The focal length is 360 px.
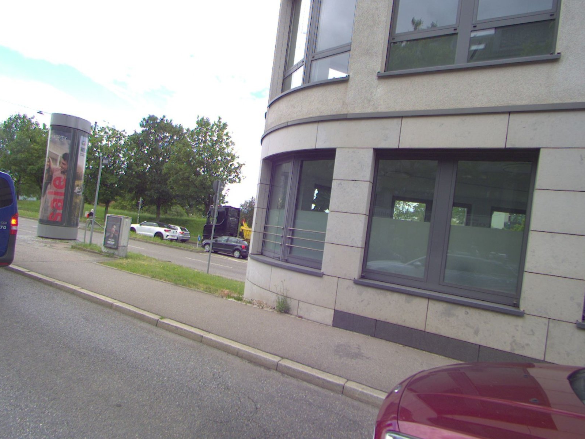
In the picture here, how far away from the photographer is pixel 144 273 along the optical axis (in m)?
8.31

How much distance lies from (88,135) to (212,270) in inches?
334

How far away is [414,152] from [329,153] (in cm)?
143

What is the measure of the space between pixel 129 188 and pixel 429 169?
4021cm

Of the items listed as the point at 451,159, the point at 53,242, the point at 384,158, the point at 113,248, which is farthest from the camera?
the point at 53,242

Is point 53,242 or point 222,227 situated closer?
point 53,242

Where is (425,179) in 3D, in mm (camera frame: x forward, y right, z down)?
(8721, 3121, -903)

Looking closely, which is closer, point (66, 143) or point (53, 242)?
point (53, 242)

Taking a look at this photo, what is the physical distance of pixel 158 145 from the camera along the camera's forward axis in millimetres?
40120

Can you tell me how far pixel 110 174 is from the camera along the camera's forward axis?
38616 mm

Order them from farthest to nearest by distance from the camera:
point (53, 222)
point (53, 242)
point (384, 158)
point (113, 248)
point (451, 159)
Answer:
point (53, 222), point (53, 242), point (113, 248), point (384, 158), point (451, 159)

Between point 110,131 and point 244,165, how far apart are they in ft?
49.9

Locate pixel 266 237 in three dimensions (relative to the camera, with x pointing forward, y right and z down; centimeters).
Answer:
(765, -55, 37)

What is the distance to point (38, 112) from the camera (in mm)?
35308

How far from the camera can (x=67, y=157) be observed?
45.6 feet

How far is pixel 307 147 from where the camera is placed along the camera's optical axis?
20.6ft

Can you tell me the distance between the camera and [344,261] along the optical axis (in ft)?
18.8

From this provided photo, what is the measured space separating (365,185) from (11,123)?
67932mm

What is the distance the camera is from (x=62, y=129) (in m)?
13.8

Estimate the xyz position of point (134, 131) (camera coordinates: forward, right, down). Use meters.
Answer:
(40.77, -18.15, -9.66)

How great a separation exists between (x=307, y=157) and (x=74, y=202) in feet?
38.9

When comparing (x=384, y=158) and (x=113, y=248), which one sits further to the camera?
(x=113, y=248)

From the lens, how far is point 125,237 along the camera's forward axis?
1038 centimetres
